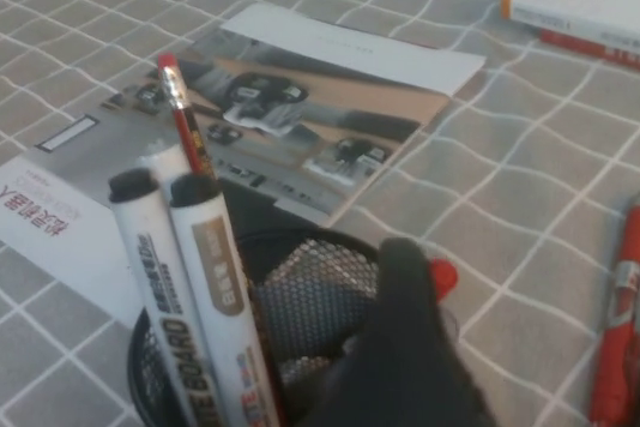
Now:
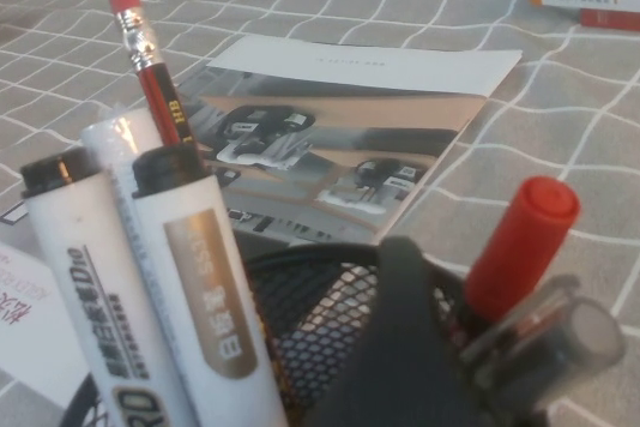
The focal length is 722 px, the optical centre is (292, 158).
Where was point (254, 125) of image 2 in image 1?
[257, 92]
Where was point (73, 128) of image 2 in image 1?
[99, 70]
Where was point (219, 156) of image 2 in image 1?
[226, 116]
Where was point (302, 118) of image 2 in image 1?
[298, 91]
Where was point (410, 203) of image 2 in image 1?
[375, 179]
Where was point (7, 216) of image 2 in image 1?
[45, 144]
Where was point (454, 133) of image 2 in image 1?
[419, 124]
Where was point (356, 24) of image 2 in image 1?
[354, 6]
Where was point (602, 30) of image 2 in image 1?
[554, 48]
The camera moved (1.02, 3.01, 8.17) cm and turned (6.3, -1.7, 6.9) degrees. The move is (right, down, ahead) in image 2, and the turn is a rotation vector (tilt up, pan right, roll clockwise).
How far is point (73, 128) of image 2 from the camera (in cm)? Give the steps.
Same point in image 1: (99, 70)
Lens distortion: small
Without the rotation = (99, 70) rotated by (-6.3, 1.7, -6.9) degrees = (118, 172)
Parallax in x = 118 - 73 = 45 px
Pixels from centre = 118 - 292 = -174 px
Depth = (focal length · move right - pixels from centre · move ahead) / parallax = (722 · 1.02 - (-174) · 8.17) / 45 = (736.44 - (-1421.58)) / 45 = 2158.02 / 45 = 48.0 cm
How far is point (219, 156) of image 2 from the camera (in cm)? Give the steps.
Same point in image 1: (226, 116)
Lens distortion: small
Without the rotation = (226, 116) rotated by (-6.3, 1.7, -6.9) degrees = (248, 202)
Parallax in y = 202 - 156 = 46 px
Pixels from centre = 202 - 158 = 44 px
Depth = (focal length · move down - pixels from centre · move ahead) / parallax = (722 · 3.01 - 44 · 8.17) / 46 = (2173.22 - 359.48) / 46 = 1813.74 / 46 = 39.4 cm
